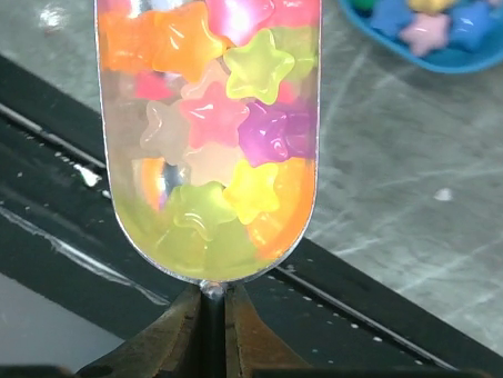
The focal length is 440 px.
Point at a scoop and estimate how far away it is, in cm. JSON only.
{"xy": [208, 57], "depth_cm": 11.5}
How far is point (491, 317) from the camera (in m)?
0.30
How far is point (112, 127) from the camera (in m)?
0.12
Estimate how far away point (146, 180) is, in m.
0.12
